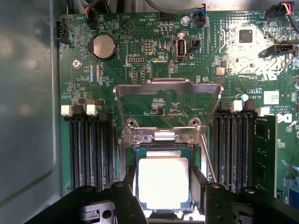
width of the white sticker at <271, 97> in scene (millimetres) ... 14
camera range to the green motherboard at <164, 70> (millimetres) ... 161
